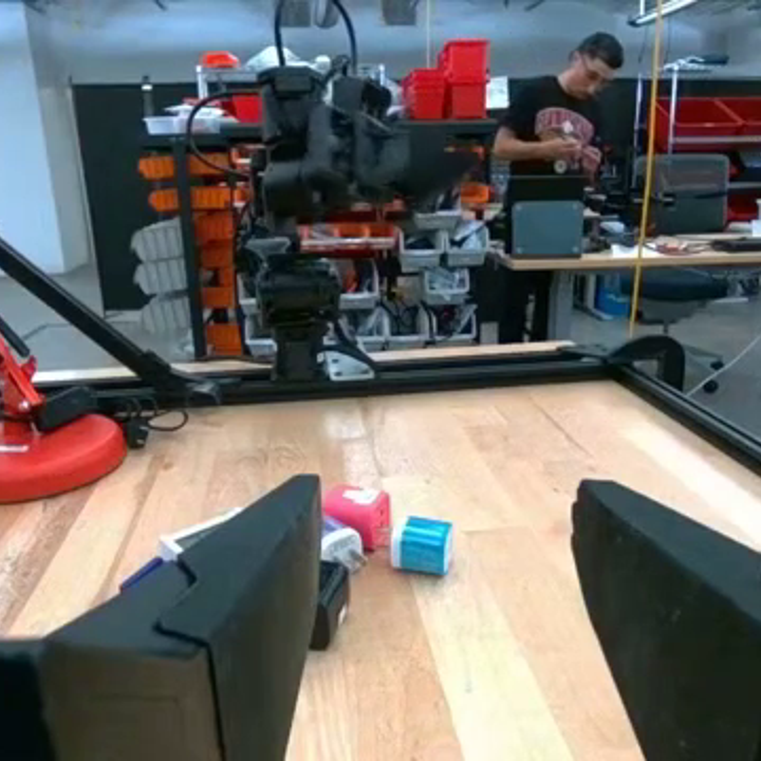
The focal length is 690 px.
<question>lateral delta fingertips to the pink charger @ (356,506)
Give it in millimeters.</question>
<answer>26 millimeters left</answer>
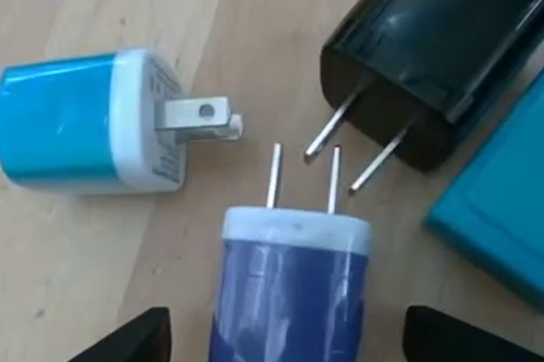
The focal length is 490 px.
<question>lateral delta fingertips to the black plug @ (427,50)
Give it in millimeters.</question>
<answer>24 millimeters right</answer>
